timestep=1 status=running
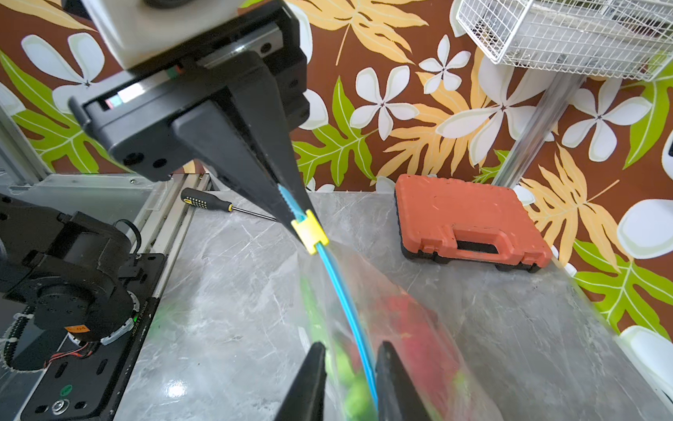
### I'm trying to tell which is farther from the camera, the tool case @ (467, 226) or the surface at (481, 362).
tool case @ (467, 226)

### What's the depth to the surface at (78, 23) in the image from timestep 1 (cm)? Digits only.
39.8

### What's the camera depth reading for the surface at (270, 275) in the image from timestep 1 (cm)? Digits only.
44.2

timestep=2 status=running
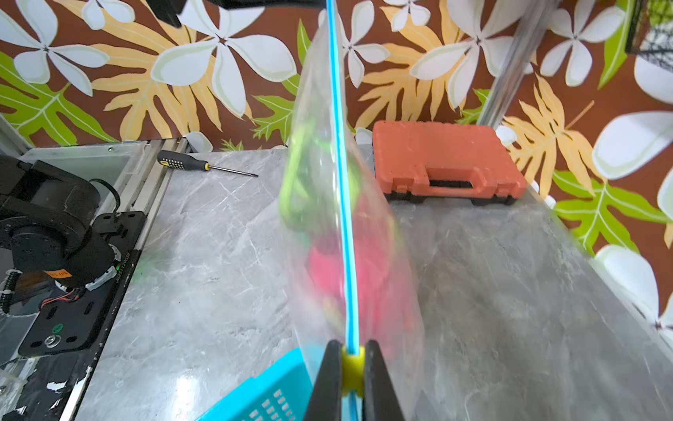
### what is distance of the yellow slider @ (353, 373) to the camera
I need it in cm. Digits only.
8.5

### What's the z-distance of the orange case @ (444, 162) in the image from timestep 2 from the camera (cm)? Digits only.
48.5

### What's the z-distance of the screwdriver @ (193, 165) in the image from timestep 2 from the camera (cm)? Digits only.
53.1

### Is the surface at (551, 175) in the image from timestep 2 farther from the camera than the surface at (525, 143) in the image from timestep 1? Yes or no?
no

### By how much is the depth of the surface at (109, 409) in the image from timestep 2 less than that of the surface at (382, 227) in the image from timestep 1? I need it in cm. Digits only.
24.4

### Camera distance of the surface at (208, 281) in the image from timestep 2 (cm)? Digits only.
39.1

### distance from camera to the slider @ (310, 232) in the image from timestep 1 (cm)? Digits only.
12.5

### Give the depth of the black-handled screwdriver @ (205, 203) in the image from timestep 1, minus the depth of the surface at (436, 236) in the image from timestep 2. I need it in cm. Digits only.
6.8

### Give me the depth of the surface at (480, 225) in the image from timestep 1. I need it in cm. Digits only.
48.5

